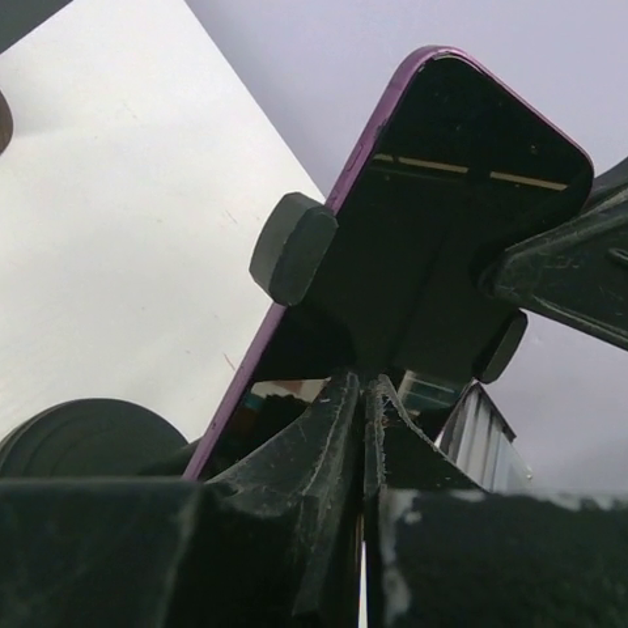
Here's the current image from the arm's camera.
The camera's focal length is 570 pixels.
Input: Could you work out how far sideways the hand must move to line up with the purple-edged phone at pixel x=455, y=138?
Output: Right: 0.9 in
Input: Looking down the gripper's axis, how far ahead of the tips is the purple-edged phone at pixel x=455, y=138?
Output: Around 1.7 in
